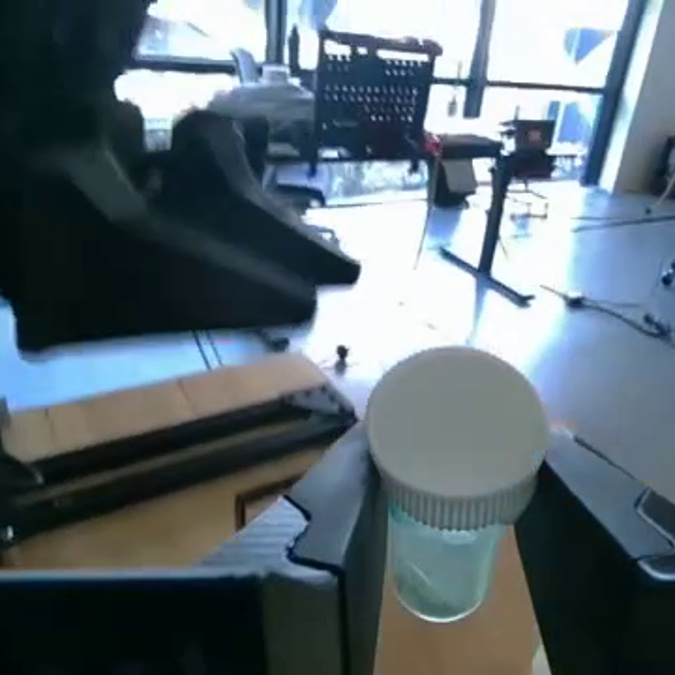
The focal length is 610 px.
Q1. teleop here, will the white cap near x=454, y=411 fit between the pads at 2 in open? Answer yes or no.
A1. Yes.

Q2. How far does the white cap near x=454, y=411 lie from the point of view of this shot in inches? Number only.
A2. 3.7

